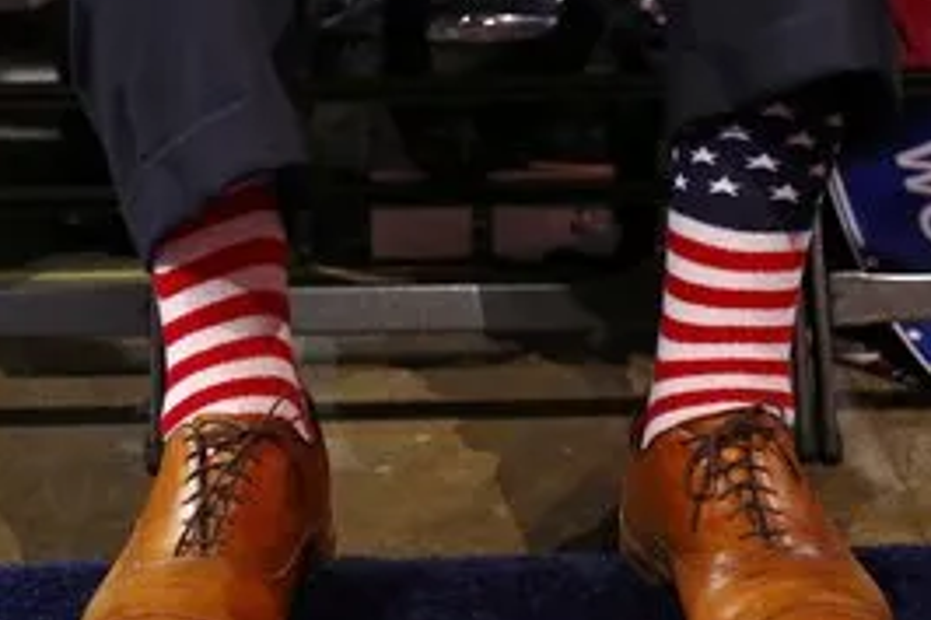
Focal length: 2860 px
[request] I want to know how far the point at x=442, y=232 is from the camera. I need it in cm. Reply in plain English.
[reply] From where the picture was taken, the point at x=442, y=232 is about 227.6 cm away.
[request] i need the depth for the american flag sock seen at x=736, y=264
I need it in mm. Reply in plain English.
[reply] The depth of the american flag sock seen at x=736, y=264 is 1567 mm.
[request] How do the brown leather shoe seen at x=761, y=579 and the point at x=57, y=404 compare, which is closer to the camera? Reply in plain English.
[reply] Depth-wise, of the brown leather shoe seen at x=761, y=579 and the point at x=57, y=404, the nearer is the brown leather shoe seen at x=761, y=579.
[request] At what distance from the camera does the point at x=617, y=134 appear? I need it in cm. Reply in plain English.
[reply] The range from the camera to the point at x=617, y=134 is 230.9 cm.
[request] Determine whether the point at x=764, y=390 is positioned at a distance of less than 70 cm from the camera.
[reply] no
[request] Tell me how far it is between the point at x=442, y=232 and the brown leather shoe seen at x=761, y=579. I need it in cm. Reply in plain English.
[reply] The segment joining the point at x=442, y=232 and the brown leather shoe seen at x=761, y=579 has a length of 82.4 cm.
